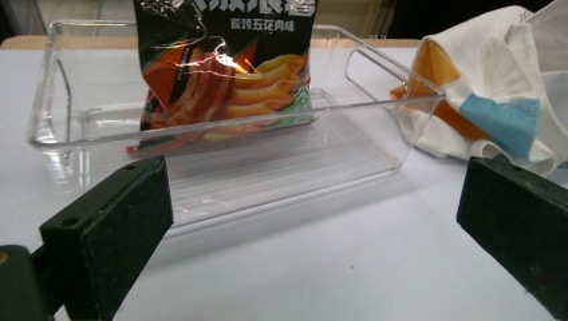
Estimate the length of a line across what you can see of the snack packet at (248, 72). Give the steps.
Real size ≈ 12.9 cm
Edge pixels: (142, 72), (308, 72)
Apparent size = 308 - 142 = 166 px
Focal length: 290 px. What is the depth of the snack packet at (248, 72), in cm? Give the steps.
Depth = focal length * real size / apparent size = 290 * 12.9 / 166 = 22.5 cm
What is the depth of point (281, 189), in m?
0.233
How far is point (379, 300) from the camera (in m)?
0.176
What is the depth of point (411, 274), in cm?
19.2
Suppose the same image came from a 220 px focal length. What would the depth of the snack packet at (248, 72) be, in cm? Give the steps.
Depth = focal length * real size / apparent size = 220 * 12.9 / 166 = 17.1 cm
